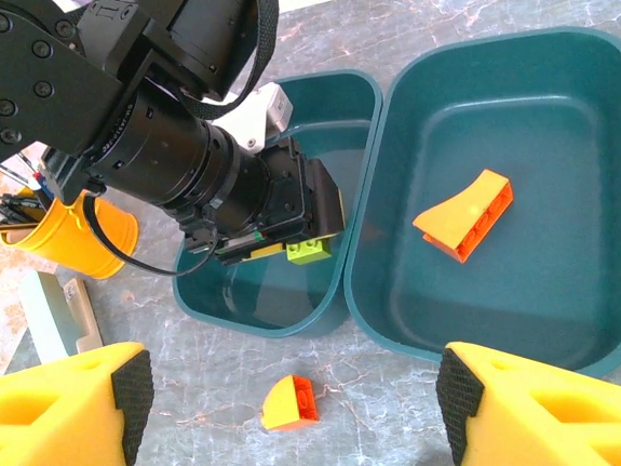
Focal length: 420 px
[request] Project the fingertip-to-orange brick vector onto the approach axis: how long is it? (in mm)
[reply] about 199 mm
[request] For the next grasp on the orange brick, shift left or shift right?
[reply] right
